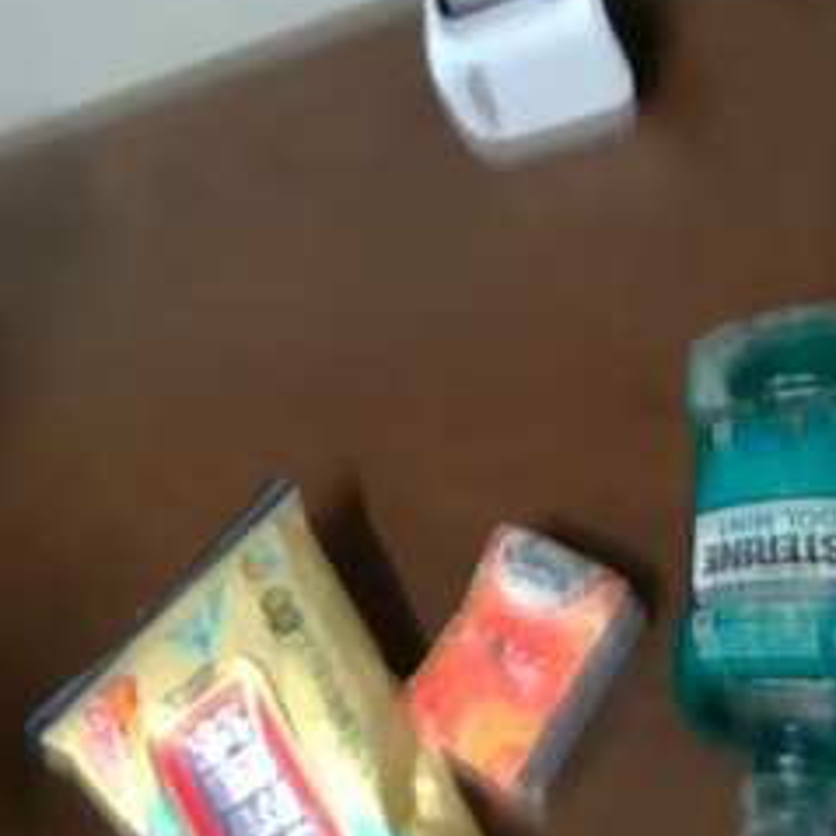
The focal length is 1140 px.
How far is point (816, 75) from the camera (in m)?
0.464
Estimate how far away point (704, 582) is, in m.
0.330
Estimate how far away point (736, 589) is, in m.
0.320
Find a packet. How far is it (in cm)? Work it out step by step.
Position in the image: (529, 652)
Opposite edges: (464, 767), (582, 556)
Size in the image = √((582 - 464)² + (767 - 556)²) = 242 px
Physical size ≈ 7.4 cm
Distance from the camera = focal length × physical size / size in the image = 1140 × 7.4 / 242 = 34.9 cm
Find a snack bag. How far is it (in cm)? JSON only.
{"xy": [232, 736], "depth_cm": 36.9}
